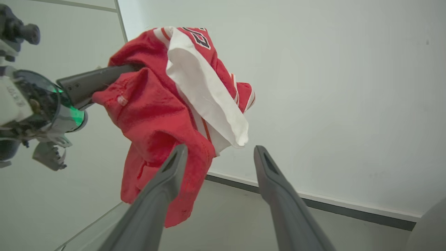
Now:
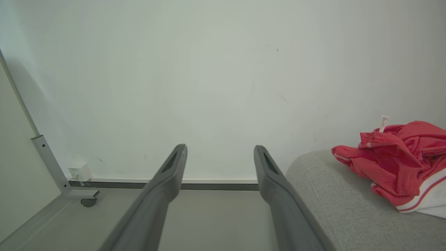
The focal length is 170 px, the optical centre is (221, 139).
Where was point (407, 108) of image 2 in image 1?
out of view
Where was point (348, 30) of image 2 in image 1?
out of view
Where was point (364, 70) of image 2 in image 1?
out of view
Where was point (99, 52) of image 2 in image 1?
hidden
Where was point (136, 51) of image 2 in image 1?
[244, 49]
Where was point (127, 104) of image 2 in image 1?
hidden
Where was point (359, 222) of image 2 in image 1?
out of view
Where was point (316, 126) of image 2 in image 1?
out of view
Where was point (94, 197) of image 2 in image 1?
hidden
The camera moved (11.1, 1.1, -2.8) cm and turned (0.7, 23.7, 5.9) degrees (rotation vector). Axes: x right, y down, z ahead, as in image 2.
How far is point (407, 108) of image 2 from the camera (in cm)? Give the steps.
Match in image 1: out of view, so can't triangulate
Depth ~ 55.4 cm
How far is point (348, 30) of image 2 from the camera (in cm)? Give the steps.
Match in image 1: out of view, so can't triangulate
Depth ~ 49.4 cm
